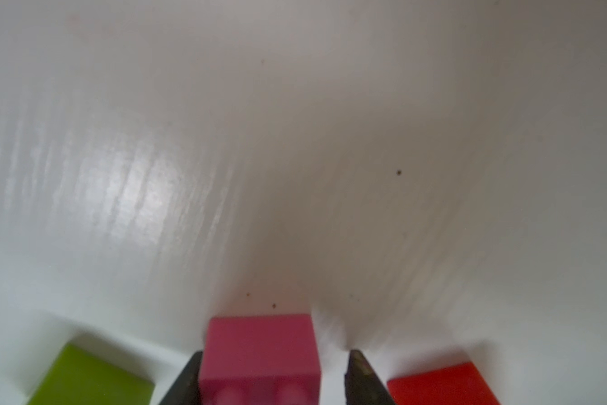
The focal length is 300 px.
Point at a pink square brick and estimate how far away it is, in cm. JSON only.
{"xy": [260, 376], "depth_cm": 7.5}
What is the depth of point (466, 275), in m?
0.103
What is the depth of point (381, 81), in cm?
7.6
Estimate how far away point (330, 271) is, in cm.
9.8
